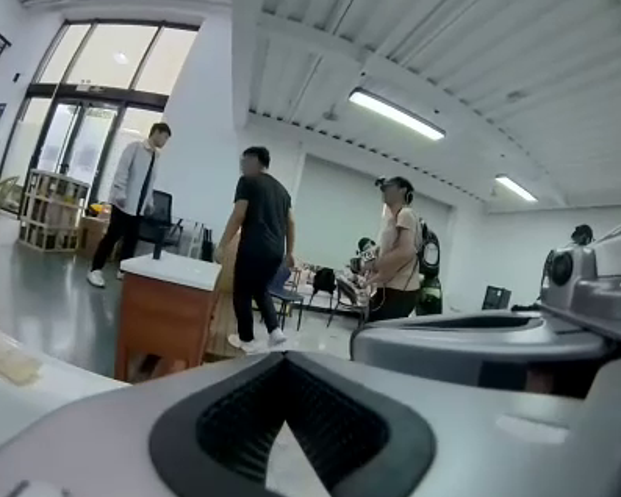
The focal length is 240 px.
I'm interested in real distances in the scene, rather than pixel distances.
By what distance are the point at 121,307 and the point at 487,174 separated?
5.258 metres

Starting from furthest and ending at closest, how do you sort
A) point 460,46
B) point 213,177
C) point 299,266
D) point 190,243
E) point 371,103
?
point 299,266, point 213,177, point 190,243, point 371,103, point 460,46

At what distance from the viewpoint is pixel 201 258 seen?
10.531 feet

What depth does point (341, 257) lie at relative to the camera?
13.530ft

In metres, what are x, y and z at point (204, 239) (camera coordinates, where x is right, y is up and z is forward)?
(-1.522, 0.117, 3.177)

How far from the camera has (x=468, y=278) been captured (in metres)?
5.073

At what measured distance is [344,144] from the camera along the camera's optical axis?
390.1cm

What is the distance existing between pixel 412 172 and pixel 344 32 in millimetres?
3242

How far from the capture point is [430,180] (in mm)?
4564

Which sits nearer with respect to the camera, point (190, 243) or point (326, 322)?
point (190, 243)

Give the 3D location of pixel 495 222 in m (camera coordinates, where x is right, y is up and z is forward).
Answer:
(4.271, 0.547, 4.827)

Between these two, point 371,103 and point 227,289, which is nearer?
point 371,103

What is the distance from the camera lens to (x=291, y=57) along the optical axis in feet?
6.796

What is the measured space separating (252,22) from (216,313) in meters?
2.748

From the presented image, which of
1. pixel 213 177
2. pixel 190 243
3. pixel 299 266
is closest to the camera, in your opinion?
pixel 190 243

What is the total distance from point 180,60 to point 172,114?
136.3 centimetres

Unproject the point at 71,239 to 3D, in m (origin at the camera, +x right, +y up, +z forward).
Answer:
(-2.889, 0.072, 2.041)

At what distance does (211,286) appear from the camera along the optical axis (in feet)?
3.021

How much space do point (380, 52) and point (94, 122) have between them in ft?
14.693

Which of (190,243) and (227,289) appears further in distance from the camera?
(227,289)

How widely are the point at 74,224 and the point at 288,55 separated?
320.7 cm

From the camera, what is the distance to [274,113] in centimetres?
328.2

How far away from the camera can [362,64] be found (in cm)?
177.2
